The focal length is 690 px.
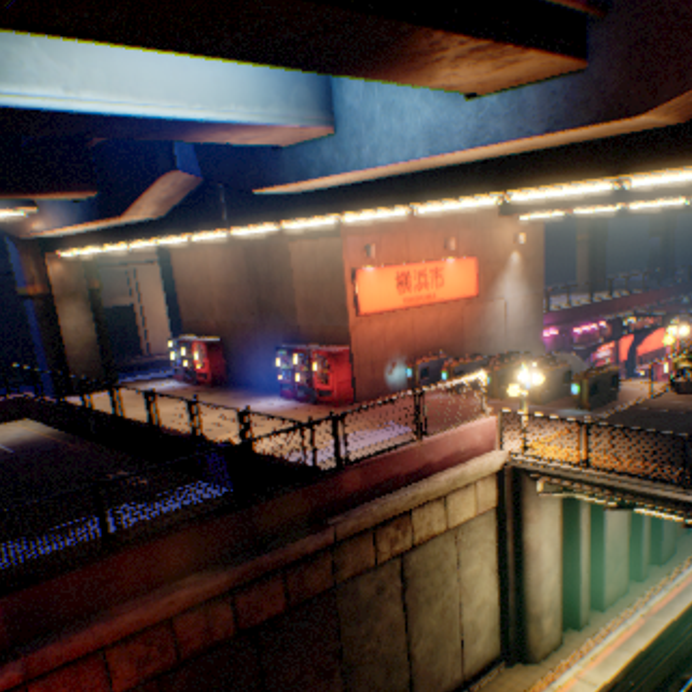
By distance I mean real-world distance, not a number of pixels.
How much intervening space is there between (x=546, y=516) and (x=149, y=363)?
31.8m

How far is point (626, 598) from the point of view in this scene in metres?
21.1

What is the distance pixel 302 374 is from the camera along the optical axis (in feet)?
87.2

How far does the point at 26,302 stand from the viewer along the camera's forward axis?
32064mm

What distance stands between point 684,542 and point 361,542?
54.1 feet

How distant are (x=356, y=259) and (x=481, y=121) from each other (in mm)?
13508

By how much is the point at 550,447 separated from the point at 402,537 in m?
5.07

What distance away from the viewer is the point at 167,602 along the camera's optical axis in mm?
11383

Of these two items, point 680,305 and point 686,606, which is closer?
point 686,606

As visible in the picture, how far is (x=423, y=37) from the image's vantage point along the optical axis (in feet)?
27.8

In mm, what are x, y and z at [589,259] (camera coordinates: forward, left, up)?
(61159, -21516, 7291)

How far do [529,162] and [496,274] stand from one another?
17.9 meters

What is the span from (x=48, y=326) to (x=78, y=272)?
8.93 feet

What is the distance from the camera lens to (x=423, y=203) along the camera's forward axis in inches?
582

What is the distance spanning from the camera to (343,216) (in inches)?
682

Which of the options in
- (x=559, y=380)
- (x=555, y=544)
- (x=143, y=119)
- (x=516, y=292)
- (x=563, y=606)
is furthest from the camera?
(x=516, y=292)

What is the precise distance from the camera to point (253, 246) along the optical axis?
28634 millimetres

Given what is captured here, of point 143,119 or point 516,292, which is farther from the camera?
point 516,292

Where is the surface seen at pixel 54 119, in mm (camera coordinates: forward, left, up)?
(11536, 4380, 3334)

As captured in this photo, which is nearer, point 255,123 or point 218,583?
point 218,583

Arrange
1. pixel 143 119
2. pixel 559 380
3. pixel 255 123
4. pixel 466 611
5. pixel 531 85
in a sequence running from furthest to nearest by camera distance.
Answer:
pixel 559 380, pixel 466 611, pixel 255 123, pixel 143 119, pixel 531 85

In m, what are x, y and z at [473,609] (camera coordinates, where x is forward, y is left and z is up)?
(17.34, -3.41, -7.00)

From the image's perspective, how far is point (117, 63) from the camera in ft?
37.9
